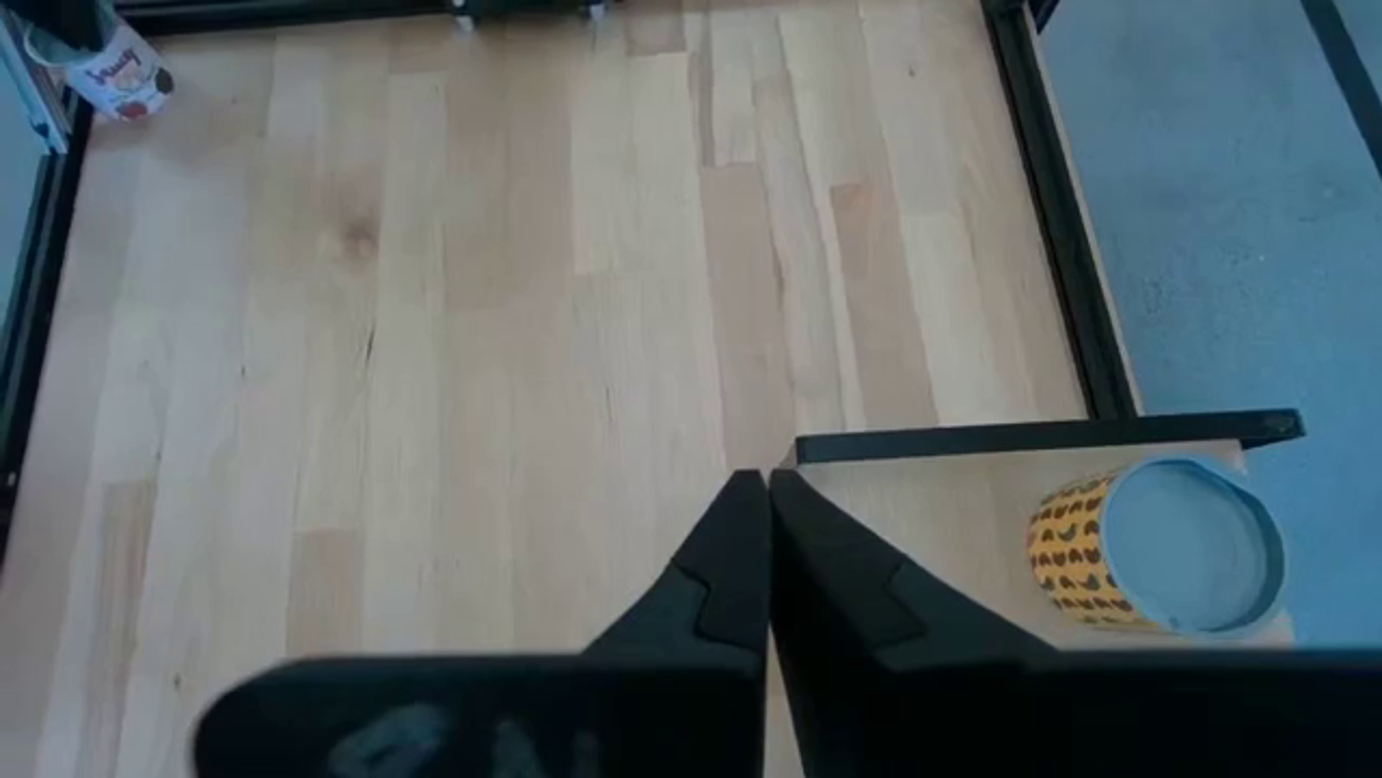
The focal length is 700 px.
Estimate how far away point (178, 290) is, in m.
0.501
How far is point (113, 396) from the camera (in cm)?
47.8
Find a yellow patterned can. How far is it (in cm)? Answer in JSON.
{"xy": [1154, 537], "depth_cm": 24.3}
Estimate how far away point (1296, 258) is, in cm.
141.4
